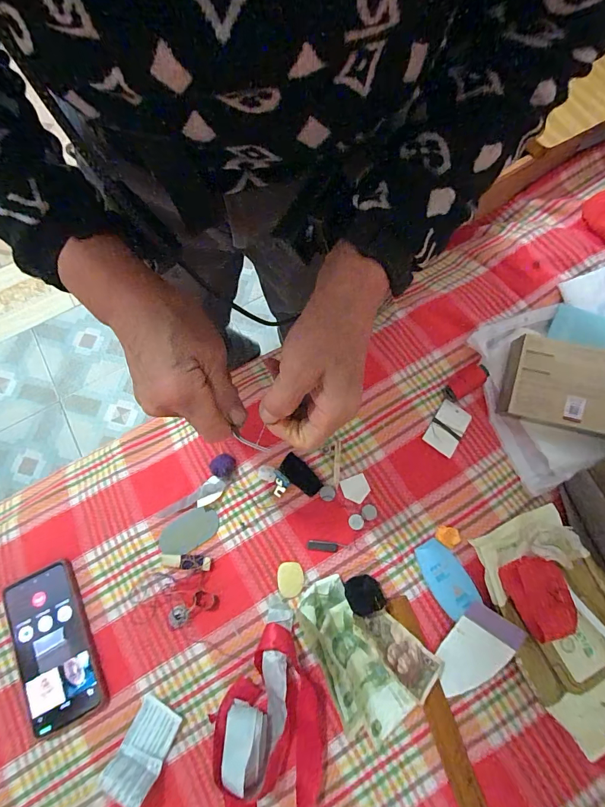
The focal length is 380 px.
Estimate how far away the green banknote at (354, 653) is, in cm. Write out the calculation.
Edges: (304, 591), (391, 733)
Physical size across the line of sight ≈ 17.7 cm
Size in the image = √((391 - 304)² + (733 - 591)²) = 167 px
Distance from the camera = focal length × physical size / size in the image = 380 × 17.7 / 167 = 40.3 cm
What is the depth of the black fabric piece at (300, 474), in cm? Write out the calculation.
Edges: (284, 458), (318, 492)
Physical size across the line of sight ≈ 6.0 cm
Size in the image = √((318 - 284)² + (492 - 458)²) = 48 px
Distance from the camera = focal length × physical size / size in the image = 380 × 6.0 / 48 = 47.5 cm
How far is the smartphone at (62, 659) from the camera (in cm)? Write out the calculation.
Edges: (33, 574), (73, 722)
Physical size across the line of sight ≈ 17.0 cm
Size in the image = √((73 - 33)² + (722 - 574)²) = 153 px
Distance from the camera = focal length × physical size / size in the image = 380 × 17.0 / 153 = 42.2 cm
